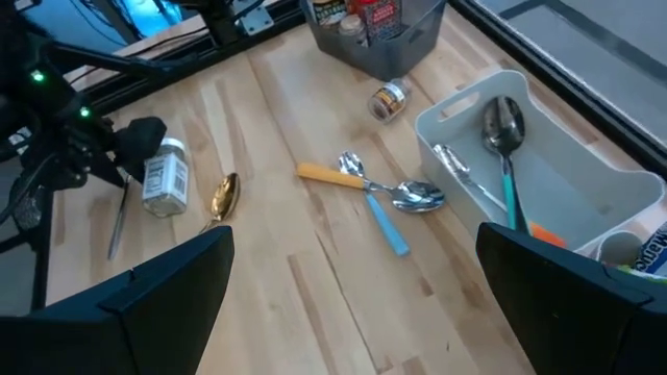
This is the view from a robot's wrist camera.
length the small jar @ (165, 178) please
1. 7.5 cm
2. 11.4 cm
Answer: 2
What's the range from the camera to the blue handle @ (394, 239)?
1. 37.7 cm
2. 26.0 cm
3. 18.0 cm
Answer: 1
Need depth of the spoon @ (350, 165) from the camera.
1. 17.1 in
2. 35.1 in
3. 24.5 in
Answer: 1
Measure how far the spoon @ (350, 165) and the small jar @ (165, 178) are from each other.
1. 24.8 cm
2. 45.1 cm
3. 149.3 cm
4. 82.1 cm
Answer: 1
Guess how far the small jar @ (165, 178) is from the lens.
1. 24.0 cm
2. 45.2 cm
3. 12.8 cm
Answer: 2
